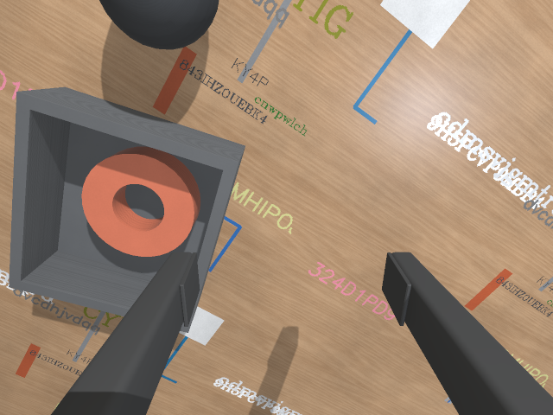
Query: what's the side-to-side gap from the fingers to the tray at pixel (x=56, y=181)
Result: Left by 0.145 m.
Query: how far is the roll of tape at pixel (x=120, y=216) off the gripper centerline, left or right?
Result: Left by 0.105 m.
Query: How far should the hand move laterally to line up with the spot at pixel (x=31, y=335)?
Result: Left by 0.205 m.
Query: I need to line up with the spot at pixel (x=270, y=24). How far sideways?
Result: Left by 0.009 m.
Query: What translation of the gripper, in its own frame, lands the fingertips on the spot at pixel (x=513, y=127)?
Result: Right by 0.143 m, up by 0.050 m, forward by 0.084 m.
